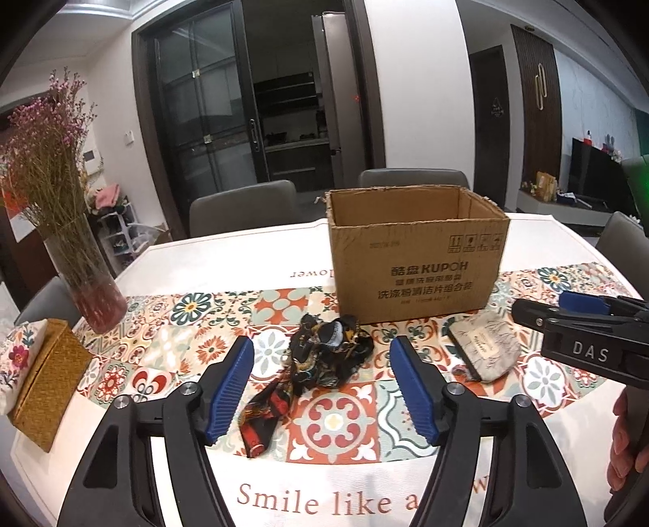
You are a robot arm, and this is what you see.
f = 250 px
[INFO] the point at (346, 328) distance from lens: 0.275 m
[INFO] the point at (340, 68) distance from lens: 1.159 m
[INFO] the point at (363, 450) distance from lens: 0.200 m
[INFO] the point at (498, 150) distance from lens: 2.198 m
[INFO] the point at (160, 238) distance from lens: 1.523 m
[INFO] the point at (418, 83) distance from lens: 1.011 m
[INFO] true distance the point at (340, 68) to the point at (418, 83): 0.503 m
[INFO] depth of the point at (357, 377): 0.276 m
